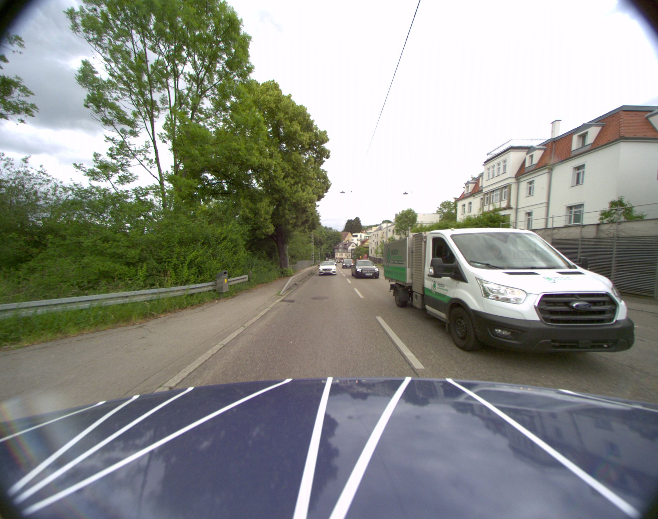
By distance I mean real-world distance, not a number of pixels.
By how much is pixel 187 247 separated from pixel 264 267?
369 inches

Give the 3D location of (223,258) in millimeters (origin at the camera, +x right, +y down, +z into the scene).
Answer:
(-4637, -33, 10262)

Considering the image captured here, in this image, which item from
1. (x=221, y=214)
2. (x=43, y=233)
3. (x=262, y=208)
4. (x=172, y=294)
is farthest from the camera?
(x=262, y=208)

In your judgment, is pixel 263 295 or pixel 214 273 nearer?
pixel 214 273

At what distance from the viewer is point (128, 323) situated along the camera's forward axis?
607 cm

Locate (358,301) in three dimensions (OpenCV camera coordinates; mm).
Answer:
(1144, 1631, 8842)

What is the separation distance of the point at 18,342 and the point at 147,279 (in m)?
2.87

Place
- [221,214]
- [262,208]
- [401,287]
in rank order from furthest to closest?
[262,208], [221,214], [401,287]

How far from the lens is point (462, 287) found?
4.29 m

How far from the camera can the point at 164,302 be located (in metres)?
7.02

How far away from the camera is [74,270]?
23.2 feet

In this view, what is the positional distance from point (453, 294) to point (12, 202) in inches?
945

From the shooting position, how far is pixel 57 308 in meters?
5.29

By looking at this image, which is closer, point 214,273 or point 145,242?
point 145,242

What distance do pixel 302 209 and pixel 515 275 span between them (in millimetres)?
12160

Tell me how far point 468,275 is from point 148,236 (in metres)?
10.4

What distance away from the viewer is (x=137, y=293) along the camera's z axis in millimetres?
6969

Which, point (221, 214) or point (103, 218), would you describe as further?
point (221, 214)

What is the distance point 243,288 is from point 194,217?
378 centimetres

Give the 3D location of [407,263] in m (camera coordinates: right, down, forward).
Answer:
(2.11, 0.12, 6.18)

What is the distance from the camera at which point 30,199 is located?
1666cm

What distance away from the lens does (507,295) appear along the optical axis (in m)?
4.16

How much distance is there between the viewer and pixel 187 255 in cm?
826
